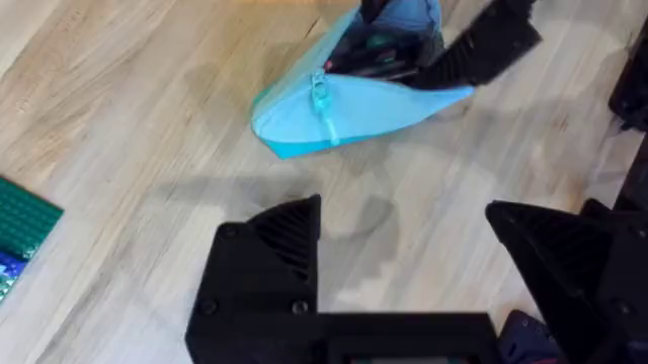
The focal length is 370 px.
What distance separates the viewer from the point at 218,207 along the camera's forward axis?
39.3 cm

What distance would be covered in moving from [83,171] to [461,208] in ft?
1.371

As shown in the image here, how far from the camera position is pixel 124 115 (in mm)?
386

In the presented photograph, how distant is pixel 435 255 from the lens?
43.3 cm

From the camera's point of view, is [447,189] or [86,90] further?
[447,189]

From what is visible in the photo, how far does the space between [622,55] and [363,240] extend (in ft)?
1.510

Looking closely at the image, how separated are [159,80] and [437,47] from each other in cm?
30.8

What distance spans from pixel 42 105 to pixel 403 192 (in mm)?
394

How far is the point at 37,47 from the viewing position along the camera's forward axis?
0.378m

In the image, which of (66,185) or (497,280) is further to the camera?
(497,280)

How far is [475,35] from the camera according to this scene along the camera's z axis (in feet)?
0.844

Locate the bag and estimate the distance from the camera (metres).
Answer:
[344,96], 0.347 metres

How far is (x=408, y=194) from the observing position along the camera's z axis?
434 mm

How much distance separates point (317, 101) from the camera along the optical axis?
0.333 m

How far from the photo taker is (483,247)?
0.445m

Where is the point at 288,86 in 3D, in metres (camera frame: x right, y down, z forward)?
(-0.031, -0.094, 0.347)

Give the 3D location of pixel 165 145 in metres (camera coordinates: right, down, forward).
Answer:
(-0.165, -0.044, 0.390)

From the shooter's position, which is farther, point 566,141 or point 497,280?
point 566,141
